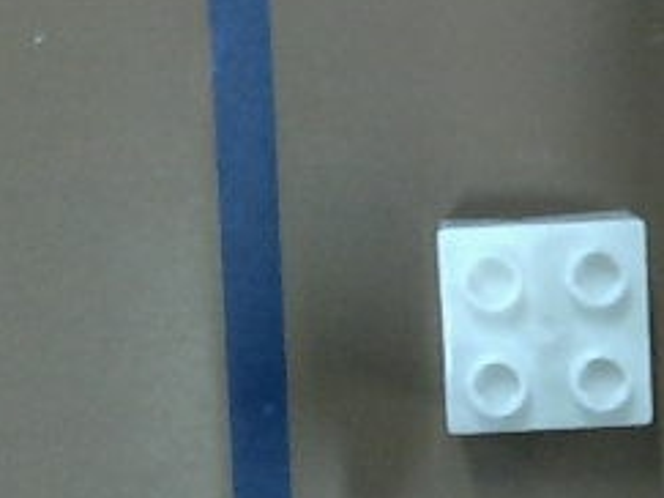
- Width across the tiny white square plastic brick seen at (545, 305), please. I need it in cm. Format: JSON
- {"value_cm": 3.1}
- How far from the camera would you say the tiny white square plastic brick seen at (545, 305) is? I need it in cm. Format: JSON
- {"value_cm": 18.8}
